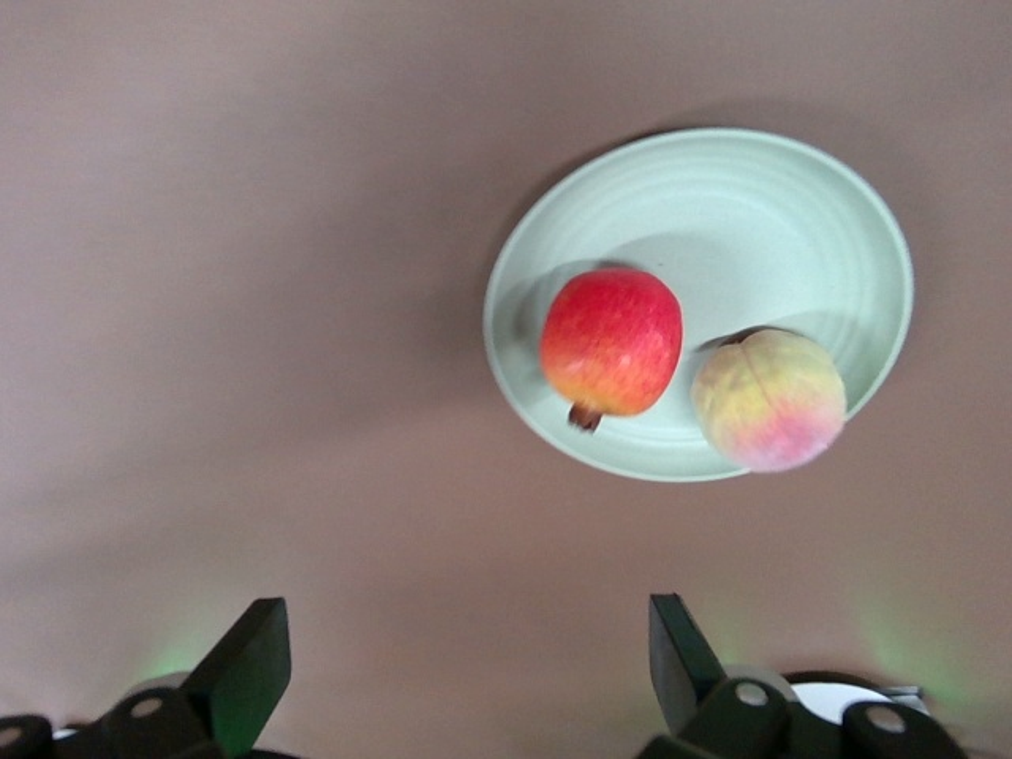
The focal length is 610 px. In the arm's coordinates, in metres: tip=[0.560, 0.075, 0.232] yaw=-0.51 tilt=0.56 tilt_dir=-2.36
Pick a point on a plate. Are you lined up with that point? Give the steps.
Plate: pixel (761, 230)
Spot straight below the gripper: (553, 249)
Error right in the picture ≈ 0.109 m
Error up in the picture ≈ 0.016 m
Picture right, in the arm's axes = (cos(yaw), sin(yaw)) = (cos(-0.51), sin(-0.51)) = (0.873, -0.488)
Picture up, in the arm's axes = (-sin(yaw), cos(yaw)) = (0.488, 0.873)
Move = error right * picture right + error up * picture up = 0.109 * (0.873, -0.488) + 0.016 * (0.488, 0.873) = (0.103, -0.039) m
Goal = tip + move = (0.560, 0.075) + (0.103, -0.039) = (0.663, 0.036) m
Length of the move = sqrt(0.103^2 + (-0.039)^2) = 0.110 m
Lined up (within 0.02 m)? 0.110 >= 0.02, so no
